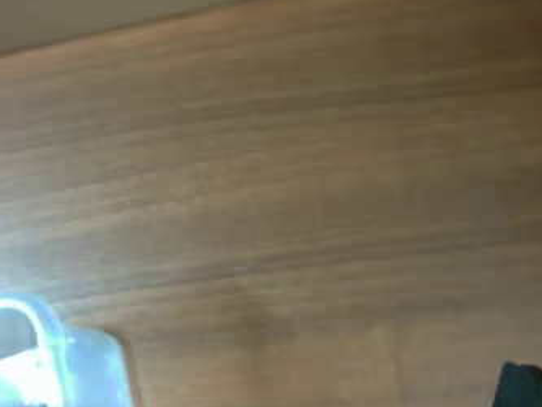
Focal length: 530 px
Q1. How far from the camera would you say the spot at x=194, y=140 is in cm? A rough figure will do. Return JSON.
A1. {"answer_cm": 44}

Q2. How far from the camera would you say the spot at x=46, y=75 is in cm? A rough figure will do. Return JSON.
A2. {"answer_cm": 46}

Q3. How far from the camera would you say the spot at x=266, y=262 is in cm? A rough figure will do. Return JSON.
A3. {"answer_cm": 41}

